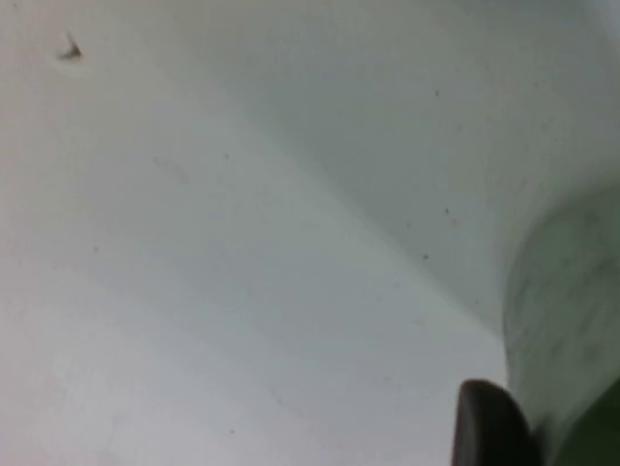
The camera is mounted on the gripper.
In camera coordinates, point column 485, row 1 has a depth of 16.7 cm.
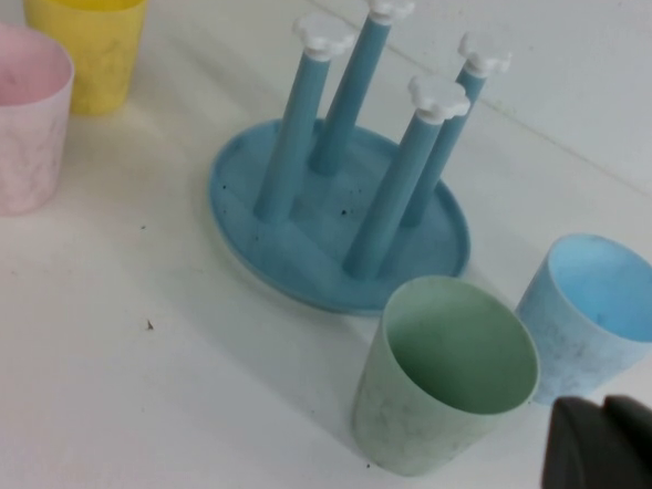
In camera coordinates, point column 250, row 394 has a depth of 35.8 cm.
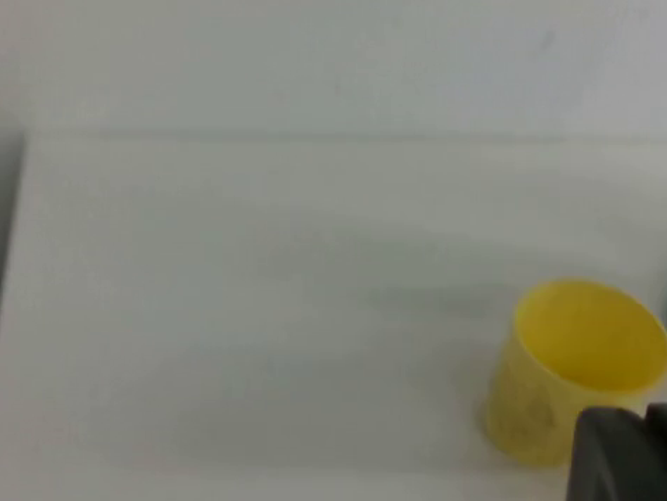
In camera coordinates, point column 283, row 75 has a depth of 59.4 cm.
